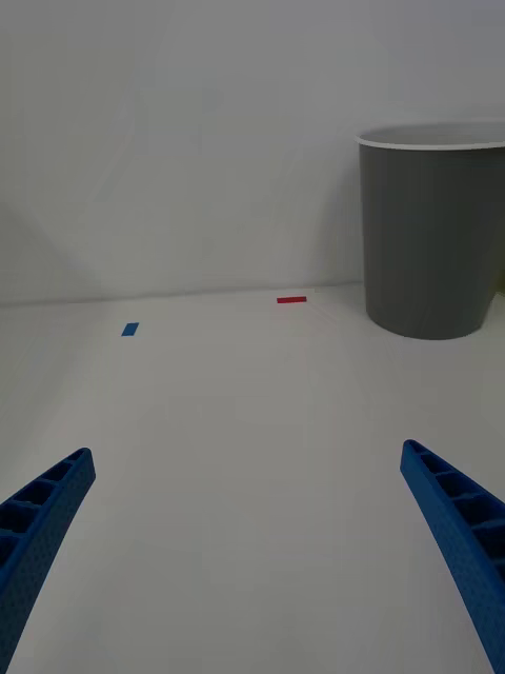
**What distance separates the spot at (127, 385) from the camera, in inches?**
I'd say 19.2 inches.

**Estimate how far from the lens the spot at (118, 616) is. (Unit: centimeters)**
Looks like 27.4 centimeters.

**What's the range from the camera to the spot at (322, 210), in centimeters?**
Its depth is about 60.3 centimeters.

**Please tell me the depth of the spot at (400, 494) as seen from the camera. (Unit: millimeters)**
Around 338 millimeters.

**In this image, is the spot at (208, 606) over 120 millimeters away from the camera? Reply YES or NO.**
YES

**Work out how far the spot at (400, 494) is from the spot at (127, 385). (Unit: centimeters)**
31.5 centimeters

